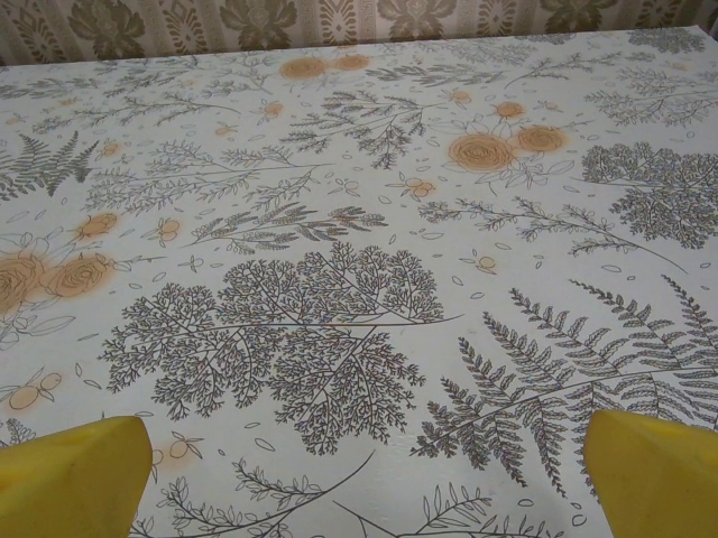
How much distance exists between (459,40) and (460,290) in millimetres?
280

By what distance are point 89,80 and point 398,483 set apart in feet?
1.36

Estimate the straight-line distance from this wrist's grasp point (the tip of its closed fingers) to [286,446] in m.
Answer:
0.08

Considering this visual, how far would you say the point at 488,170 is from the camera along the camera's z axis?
264 mm

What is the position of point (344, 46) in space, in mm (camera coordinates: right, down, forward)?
(-16, -199, 390)

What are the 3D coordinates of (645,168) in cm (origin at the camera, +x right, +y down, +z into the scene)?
(16.8, -5.9, 25.7)

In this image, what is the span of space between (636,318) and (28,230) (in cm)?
32.7

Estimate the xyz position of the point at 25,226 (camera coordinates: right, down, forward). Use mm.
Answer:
(-200, -25, 257)

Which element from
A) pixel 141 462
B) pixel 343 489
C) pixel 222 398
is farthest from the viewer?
pixel 222 398

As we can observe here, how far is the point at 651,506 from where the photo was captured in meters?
0.07

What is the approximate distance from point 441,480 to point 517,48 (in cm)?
35.4

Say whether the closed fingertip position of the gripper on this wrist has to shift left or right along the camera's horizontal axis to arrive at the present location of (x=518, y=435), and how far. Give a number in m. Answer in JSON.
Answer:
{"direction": "right", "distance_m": 0.057}

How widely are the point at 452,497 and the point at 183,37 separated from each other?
0.43 m

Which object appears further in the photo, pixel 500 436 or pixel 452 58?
pixel 452 58

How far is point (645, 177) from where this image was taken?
252 mm

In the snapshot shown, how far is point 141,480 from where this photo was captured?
91 millimetres

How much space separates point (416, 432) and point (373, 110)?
0.768 feet

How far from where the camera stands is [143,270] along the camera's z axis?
22.8 cm

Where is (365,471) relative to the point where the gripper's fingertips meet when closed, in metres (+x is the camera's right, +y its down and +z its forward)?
(0.000, 0.037, 0.064)

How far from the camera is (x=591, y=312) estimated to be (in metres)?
0.20

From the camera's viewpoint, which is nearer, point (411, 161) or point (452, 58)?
point (411, 161)

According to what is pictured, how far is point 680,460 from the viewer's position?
2.68 inches

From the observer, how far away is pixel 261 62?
0.38 metres

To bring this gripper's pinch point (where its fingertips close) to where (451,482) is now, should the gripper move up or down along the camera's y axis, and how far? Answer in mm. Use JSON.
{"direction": "down", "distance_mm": 39}

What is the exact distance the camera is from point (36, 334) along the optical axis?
205mm

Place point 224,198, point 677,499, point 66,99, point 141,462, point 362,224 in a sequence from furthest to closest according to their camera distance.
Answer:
1. point 66,99
2. point 224,198
3. point 362,224
4. point 141,462
5. point 677,499
